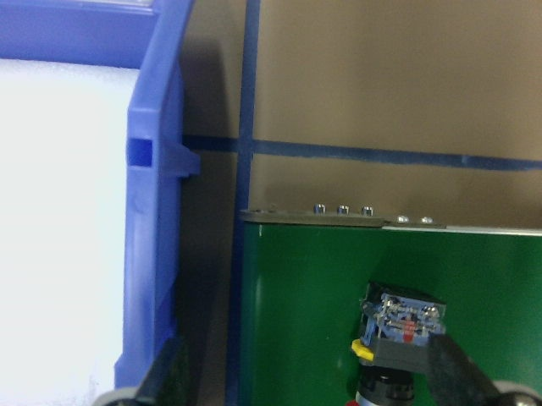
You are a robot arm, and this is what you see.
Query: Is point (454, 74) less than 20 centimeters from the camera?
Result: nope
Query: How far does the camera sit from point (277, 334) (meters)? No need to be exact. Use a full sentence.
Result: Point (277, 334) has a depth from the camera of 0.22 meters.
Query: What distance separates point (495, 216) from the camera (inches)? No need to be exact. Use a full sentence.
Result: In this image, the depth of point (495, 216) is roughly 12 inches.
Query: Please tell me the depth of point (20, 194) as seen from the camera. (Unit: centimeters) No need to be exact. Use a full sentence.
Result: The estimated depth of point (20, 194) from the camera is 25 centimeters.
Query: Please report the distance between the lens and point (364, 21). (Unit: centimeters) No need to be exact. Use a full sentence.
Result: The depth of point (364, 21) is 28 centimeters.
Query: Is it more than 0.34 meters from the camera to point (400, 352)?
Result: nope
